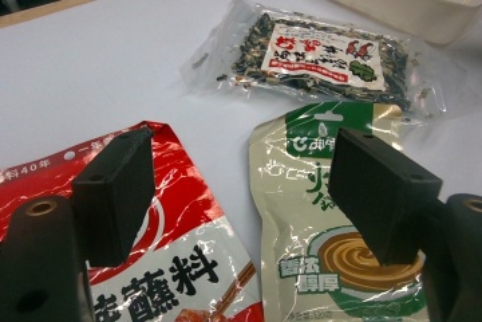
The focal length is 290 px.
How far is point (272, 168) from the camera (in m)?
0.23
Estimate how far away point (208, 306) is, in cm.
15.5
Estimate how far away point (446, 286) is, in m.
0.07
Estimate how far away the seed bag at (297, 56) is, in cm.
30.0
